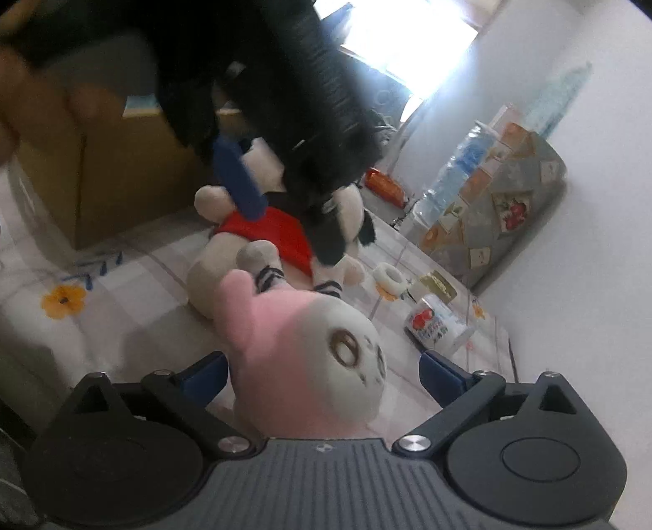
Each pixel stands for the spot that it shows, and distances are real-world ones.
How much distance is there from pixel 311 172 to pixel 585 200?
2.337ft

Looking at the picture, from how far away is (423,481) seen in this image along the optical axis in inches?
1.71

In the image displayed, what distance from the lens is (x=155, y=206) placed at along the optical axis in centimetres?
25.6

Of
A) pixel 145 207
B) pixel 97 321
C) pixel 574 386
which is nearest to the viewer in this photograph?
pixel 97 321

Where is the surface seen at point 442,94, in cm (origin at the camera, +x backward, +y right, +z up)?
(-214.2, 94.4, 141.3)

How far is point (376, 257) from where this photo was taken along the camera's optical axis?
0.423 meters

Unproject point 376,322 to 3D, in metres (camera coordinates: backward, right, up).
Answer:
(-0.306, 0.051, -0.058)

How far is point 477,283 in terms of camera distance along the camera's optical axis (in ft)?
2.526

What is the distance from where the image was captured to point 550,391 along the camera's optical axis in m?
0.068

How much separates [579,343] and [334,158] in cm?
44.3

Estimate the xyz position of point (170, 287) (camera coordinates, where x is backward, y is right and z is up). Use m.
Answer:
(-0.201, -0.110, -0.015)

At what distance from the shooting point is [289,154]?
0.091m

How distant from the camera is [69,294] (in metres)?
0.148

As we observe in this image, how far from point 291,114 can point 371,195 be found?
2.238m

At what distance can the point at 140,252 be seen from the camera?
0.688 ft

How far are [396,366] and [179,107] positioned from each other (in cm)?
26.2

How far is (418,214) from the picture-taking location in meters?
1.039

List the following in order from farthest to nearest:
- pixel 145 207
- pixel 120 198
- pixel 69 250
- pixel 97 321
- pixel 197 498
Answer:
pixel 145 207 → pixel 120 198 → pixel 69 250 → pixel 97 321 → pixel 197 498

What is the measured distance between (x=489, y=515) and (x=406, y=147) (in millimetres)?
2678

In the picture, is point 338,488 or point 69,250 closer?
point 338,488

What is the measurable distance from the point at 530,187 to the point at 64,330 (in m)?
0.819

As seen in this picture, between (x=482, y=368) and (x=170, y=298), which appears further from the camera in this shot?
(x=482, y=368)
